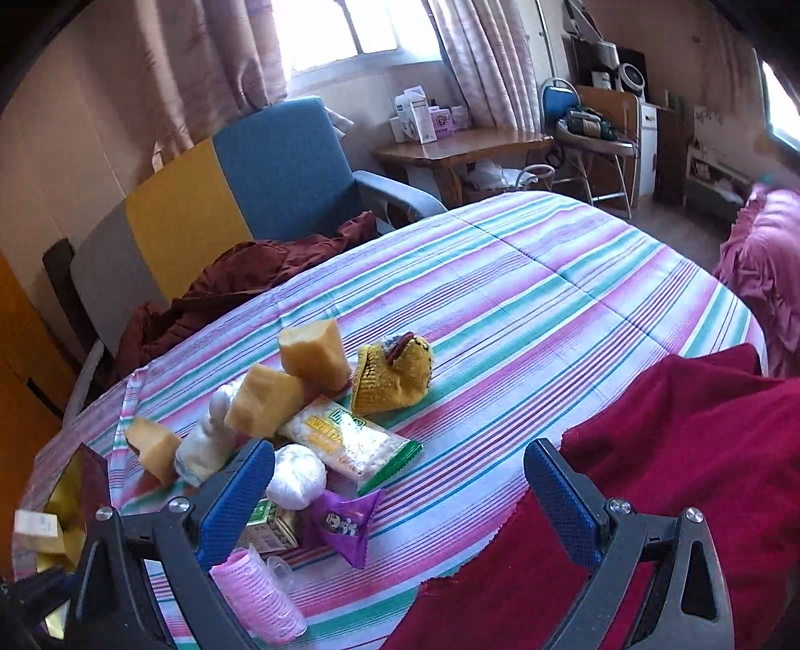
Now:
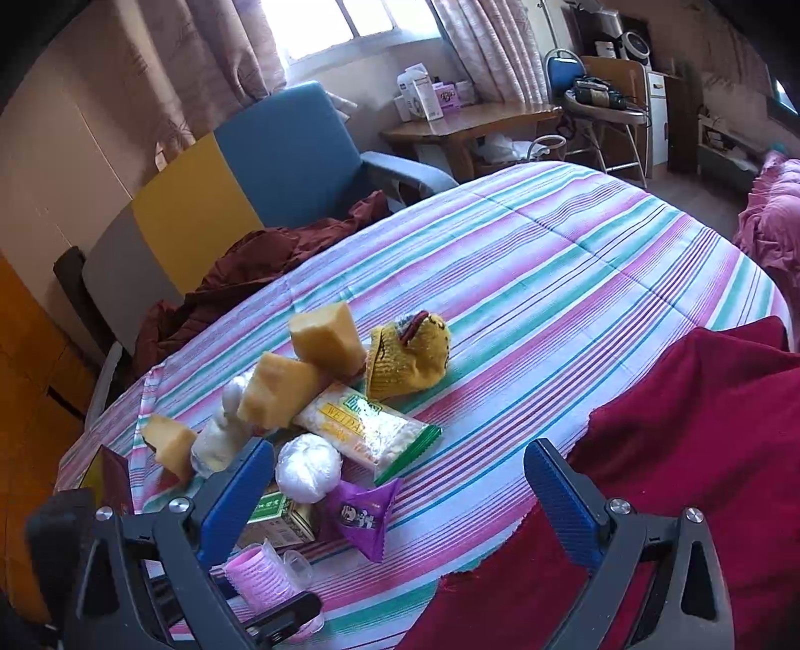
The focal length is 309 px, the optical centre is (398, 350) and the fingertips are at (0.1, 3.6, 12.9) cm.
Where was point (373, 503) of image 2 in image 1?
[356, 511]
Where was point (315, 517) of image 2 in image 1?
[299, 524]
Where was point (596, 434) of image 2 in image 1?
[569, 452]
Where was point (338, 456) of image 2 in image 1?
[323, 466]
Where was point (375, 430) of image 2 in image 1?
[359, 443]
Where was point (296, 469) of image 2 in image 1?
[284, 477]
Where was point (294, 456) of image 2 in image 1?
[282, 464]
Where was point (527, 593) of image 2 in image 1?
[505, 598]
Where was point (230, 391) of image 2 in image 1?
[218, 399]
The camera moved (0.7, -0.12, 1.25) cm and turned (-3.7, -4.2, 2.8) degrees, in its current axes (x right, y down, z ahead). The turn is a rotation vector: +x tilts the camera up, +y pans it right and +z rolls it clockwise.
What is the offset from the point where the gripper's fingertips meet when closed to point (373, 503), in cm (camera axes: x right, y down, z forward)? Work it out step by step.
Match in image 1: (356, 511)
Lens distortion: too large to triangulate
Depth ≈ 17.3 cm
Right of the camera ≈ -1.5 cm
Down from the camera ≈ 9.4 cm
Offset = (right, down, depth) − fingertips = (-1.5, 9.4, 17.3) − (0.1, 3.6, 12.9) = (-1.6, 5.8, 4.4) cm
Between the fingers? no
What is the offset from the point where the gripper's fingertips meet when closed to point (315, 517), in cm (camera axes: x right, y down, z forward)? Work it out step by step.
Match in image 1: (299, 524)
Lens distortion: too large to triangulate
Depth ≈ 18.1 cm
Right of the camera ≈ -5.6 cm
Down from the camera ≈ 11.3 cm
Offset = (right, down, depth) − fingertips = (-5.6, 11.3, 18.1) − (0.1, 3.6, 12.9) = (-5.7, 7.7, 5.2) cm
Between the fingers? no
